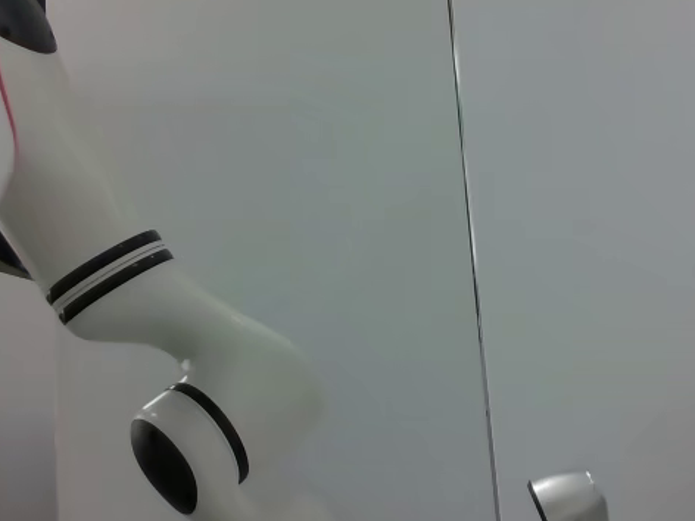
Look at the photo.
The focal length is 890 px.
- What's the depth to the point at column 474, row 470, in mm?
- 851 millimetres.
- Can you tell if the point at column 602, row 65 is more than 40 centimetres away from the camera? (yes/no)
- Yes.
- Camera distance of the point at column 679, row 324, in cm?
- 85.0 centimetres.
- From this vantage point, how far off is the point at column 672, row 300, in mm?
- 854 millimetres.
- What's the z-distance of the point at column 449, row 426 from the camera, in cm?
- 86.0 centimetres.
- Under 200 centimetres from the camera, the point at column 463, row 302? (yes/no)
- Yes.
